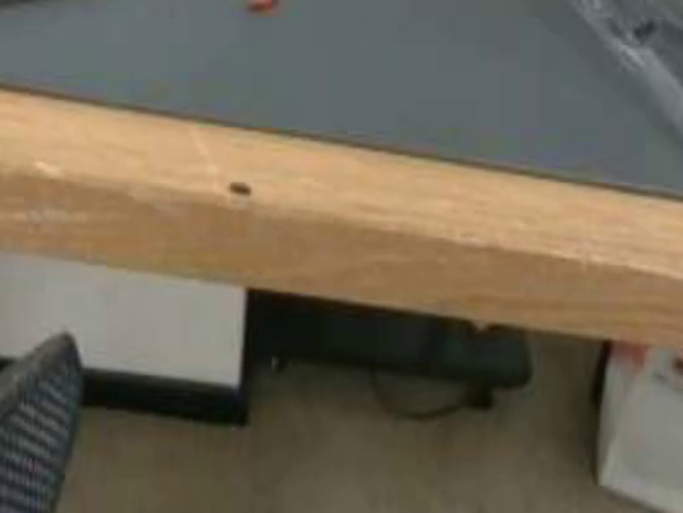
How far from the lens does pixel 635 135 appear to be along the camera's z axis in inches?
10.81

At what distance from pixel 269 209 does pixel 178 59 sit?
0.203 feet

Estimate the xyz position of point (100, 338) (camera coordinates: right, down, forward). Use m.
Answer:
(-0.328, 0.084, 1.145)

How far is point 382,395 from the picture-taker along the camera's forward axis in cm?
128.5

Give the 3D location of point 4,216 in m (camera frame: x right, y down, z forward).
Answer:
(-0.092, -0.008, 0.228)

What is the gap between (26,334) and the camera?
1140 millimetres

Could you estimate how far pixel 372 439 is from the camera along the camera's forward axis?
122.2cm

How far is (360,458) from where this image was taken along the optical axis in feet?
3.922

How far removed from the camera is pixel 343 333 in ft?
4.182

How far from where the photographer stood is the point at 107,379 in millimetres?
1164

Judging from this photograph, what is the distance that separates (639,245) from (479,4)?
0.377ft

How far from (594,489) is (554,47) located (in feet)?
3.299

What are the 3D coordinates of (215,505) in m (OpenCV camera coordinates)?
(-0.166, 0.249, 1.114)

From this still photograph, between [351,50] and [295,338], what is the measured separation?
992 mm

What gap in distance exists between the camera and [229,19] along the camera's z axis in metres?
0.285

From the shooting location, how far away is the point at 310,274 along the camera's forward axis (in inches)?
9.22

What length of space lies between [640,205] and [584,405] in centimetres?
113.0
